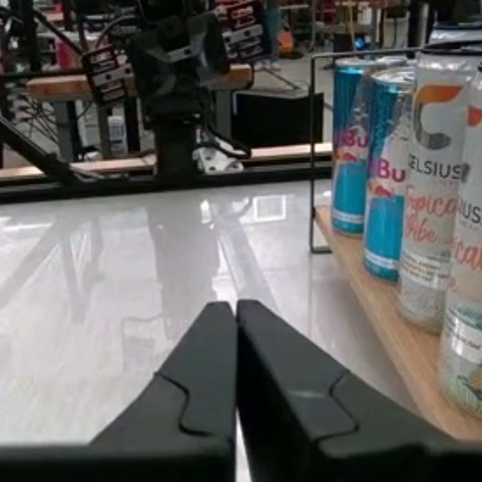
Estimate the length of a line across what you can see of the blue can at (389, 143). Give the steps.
Actual span ~ 13.4 cm
Edge pixels: (384, 277), (393, 69)
Span in pixels = sqrt((393 - 384)**2 + (277 - 69)**2) = 208 px
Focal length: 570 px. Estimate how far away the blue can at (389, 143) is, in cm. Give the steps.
Distance = focal length * actual span / span in pixels = 570 * 13.4 / 208 = 36.7 cm
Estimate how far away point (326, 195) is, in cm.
68.3
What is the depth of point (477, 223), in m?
0.23
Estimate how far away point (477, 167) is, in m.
0.22
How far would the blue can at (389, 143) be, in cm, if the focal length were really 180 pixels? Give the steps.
Distance = focal length * actual span / span in pixels = 180 * 13.4 / 208 = 11.6 cm
